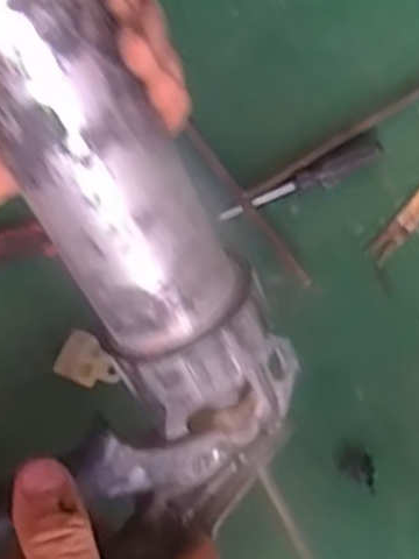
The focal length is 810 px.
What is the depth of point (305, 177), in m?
0.71
